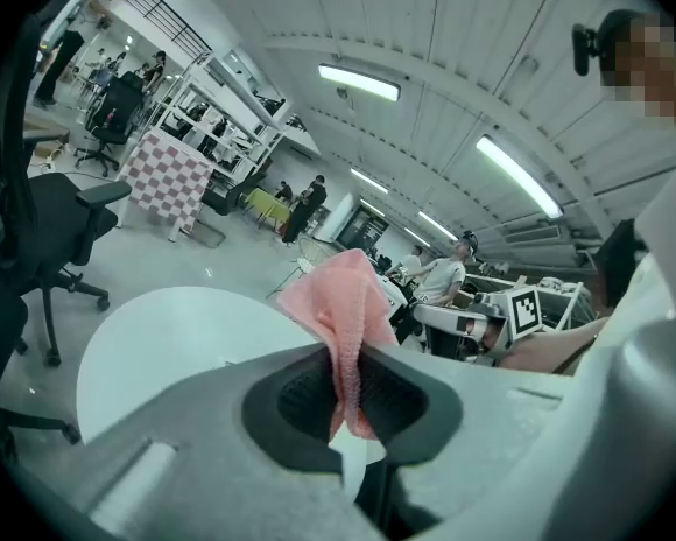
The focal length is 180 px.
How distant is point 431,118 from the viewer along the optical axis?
1.70 metres

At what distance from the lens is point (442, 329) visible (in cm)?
19.5

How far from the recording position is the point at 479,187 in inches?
89.37

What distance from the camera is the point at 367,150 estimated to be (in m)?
3.47

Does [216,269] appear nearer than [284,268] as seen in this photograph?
Yes

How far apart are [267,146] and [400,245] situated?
12.237 ft

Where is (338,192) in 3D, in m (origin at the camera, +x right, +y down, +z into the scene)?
(0.004, -2.023, 4.331)

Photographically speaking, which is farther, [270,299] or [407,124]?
[407,124]

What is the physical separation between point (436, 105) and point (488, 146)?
0.93 metres

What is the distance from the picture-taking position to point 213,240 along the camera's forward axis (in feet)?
5.79

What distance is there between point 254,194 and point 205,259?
233.9 centimetres

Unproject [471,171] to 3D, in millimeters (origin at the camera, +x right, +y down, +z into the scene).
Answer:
(2114, -1546, 2118)

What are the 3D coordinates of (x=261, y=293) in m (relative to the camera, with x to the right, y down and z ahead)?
(-0.748, 0.228, 1.662)

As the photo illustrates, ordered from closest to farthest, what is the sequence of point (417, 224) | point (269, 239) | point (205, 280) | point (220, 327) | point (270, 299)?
point (220, 327) → point (205, 280) → point (270, 299) → point (269, 239) → point (417, 224)

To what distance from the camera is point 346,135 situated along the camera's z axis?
3.33 metres

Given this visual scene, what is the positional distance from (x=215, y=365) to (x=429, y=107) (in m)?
2.93

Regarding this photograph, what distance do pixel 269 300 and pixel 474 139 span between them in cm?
311.5

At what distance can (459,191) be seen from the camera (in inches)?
106.53

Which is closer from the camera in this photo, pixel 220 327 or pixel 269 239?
pixel 220 327

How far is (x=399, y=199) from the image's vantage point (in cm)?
419.3

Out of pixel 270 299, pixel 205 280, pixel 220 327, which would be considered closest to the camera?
pixel 220 327

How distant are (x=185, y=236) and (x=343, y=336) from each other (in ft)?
6.83

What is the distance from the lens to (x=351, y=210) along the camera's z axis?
14.339 ft
